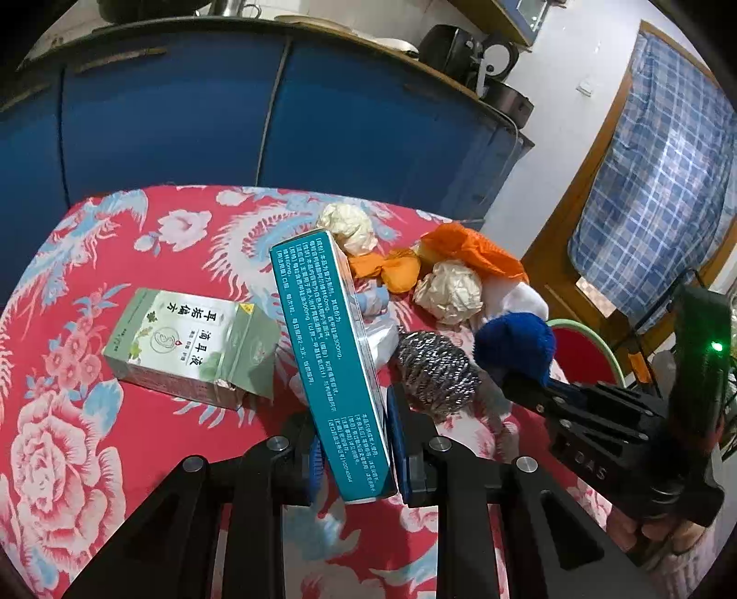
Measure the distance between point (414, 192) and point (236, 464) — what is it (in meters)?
0.92

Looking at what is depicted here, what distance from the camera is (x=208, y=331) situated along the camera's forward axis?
14.3 centimetres

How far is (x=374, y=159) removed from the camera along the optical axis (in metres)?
0.64

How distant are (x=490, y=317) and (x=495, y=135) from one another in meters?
1.01

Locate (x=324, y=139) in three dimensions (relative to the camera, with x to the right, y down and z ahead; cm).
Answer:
(-7.9, -37.3, 51.7)

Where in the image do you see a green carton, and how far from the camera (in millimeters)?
(189, 345), 133 millimeters

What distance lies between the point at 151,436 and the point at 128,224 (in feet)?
0.74

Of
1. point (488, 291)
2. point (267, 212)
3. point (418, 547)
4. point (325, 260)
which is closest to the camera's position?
point (325, 260)

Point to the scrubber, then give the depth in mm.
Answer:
[516,345], 143 mm

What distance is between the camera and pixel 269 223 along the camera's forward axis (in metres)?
0.27

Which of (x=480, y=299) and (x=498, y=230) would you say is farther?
(x=498, y=230)

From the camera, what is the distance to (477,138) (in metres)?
0.80

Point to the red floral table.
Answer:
(92,437)

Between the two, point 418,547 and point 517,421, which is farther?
point 517,421

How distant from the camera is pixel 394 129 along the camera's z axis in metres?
0.60

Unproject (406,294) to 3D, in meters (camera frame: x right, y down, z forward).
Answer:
(0.040, -0.019, 0.254)

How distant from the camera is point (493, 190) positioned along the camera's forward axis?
1.19 m

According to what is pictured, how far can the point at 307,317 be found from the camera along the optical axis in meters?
0.08

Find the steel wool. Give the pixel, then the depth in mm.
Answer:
(435, 368), 162 mm

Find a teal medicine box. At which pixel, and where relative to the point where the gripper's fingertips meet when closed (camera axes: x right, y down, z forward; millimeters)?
[329,363], offset (-9, -21, -50)

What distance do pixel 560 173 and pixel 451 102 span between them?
792 millimetres

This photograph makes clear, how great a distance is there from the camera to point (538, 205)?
1137 millimetres
